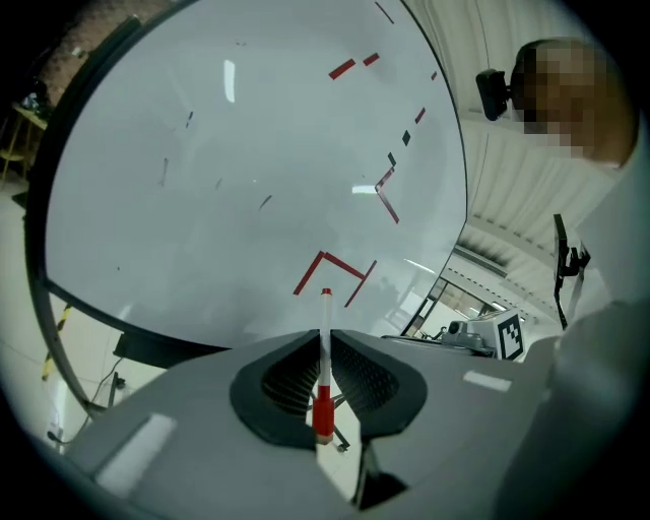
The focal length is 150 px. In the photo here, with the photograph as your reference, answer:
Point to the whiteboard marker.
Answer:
(325,326)

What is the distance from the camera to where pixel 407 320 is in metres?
0.732

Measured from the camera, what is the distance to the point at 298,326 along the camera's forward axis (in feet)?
0.893

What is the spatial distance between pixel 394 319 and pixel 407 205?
46.8cm

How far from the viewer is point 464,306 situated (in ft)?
12.595

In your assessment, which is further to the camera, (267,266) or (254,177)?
(267,266)

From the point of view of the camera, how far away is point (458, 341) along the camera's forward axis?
0.156 metres

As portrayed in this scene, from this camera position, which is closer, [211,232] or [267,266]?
[211,232]

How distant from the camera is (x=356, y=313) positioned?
37.4cm

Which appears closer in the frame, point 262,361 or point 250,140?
point 262,361

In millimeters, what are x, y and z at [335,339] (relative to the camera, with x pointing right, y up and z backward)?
(7, -59, -101)

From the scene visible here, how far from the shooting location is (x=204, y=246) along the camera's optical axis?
142 mm

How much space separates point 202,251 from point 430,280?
85.5 centimetres

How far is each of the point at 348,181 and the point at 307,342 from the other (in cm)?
21.1

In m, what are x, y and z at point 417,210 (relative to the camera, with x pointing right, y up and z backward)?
(0.236, 0.121, -0.349)

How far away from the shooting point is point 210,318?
0.567 feet

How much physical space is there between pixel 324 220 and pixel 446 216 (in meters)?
0.558

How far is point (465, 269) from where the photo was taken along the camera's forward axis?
3125mm
